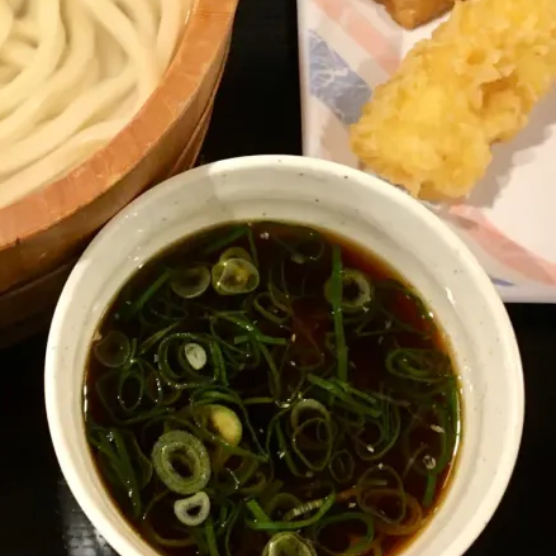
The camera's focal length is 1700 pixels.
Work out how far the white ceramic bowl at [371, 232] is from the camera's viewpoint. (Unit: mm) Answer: approx. 460 mm
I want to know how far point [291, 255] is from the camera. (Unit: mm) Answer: approx. 469 mm
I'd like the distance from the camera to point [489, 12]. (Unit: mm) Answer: approx. 546 mm
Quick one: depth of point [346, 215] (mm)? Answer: approx. 460 mm
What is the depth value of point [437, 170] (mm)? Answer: approx. 522 mm
